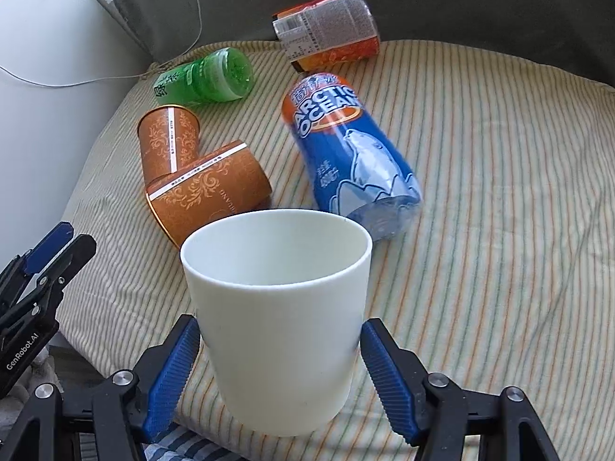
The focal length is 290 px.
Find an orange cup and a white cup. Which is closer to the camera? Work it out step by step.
Orange cup: at (227, 182), depth: about 20.3 cm
White cup: at (276, 343), depth: about 8.9 cm
Compare the depths: 8.9 < 20.3
Closer to the camera: white cup
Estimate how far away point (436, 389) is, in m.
0.067
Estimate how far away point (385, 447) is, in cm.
13.9
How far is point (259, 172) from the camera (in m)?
0.208
